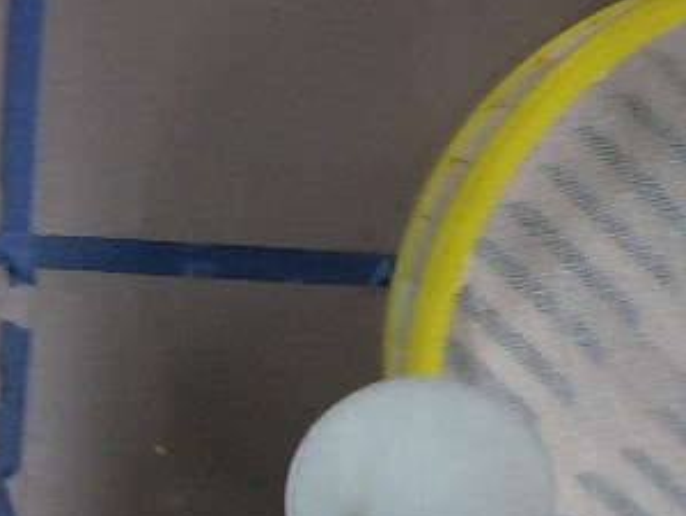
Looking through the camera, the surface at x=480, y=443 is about 15.3 centimetres away.
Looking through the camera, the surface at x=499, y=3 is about 31.4 centimetres away.
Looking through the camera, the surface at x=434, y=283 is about 26.4 centimetres away.
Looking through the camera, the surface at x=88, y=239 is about 31.4 centimetres away.
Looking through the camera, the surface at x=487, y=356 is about 29.0 centimetres away.
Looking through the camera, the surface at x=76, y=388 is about 31.9 centimetres away.
